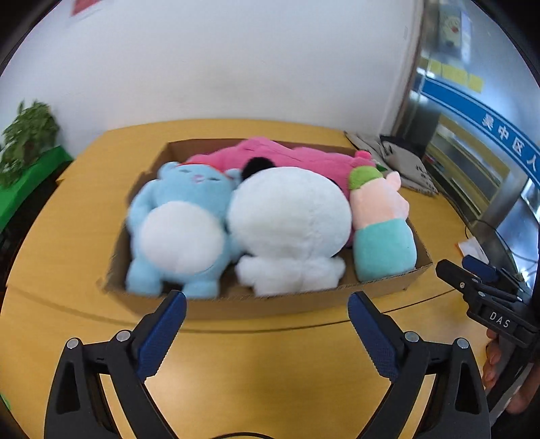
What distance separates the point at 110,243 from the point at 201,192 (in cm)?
21.9

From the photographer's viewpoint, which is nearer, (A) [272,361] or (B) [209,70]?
(A) [272,361]

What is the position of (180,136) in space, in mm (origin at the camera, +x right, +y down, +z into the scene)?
(-286, -317, 586)

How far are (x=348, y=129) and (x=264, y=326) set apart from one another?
900 mm

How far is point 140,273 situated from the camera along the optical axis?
199 mm

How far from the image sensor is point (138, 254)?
0.201 metres

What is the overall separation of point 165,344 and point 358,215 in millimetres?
280

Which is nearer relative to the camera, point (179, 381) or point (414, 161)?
point (179, 381)

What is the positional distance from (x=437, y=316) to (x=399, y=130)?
88.6 cm

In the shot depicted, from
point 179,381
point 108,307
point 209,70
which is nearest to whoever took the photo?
point 179,381

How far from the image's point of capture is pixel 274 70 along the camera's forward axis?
604 mm

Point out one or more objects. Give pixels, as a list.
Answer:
- blue banner [486,125]

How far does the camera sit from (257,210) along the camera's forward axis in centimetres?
21.7

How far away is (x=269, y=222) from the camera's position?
21.2cm

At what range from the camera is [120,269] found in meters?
0.198

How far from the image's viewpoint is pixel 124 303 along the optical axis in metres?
0.183

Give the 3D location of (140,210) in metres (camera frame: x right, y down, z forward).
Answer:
(-0.161, -0.028, 0.227)

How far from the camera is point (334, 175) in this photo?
0.317 metres
